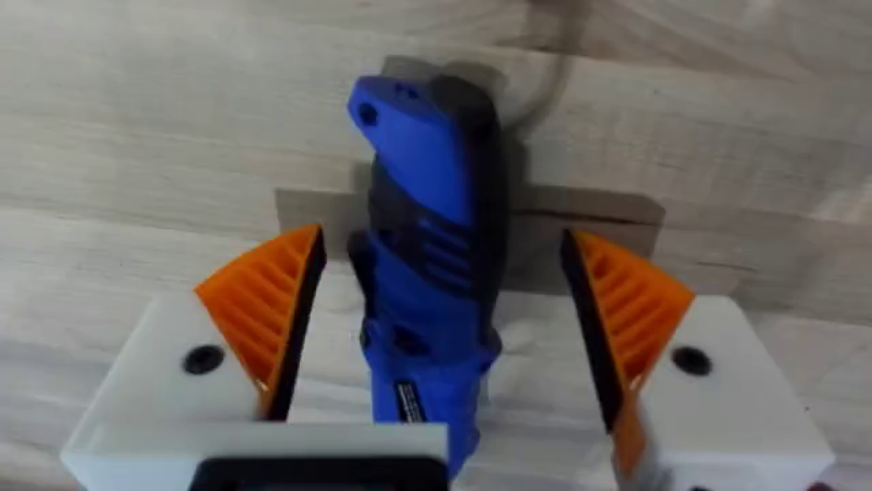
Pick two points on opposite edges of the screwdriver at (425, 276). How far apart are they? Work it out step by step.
Physical span ≈ 5.5 cm
Edges: (359, 277), (502, 276)
Span in the image = √((502 − 359)² + (277 − 276)²) = 143 px
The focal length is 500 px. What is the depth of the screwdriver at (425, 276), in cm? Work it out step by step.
Distance = focal length × physical span ÷ span in the image = 500 × 5.5 ÷ 143 = 19.2 cm
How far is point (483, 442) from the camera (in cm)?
27.6
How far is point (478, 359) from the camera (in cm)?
20.3
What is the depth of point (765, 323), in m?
0.216
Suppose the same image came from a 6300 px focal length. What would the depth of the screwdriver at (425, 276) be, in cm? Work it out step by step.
Distance = focal length × physical span ÷ span in the image = 6300 × 5.5 ÷ 143 = 242.3 cm
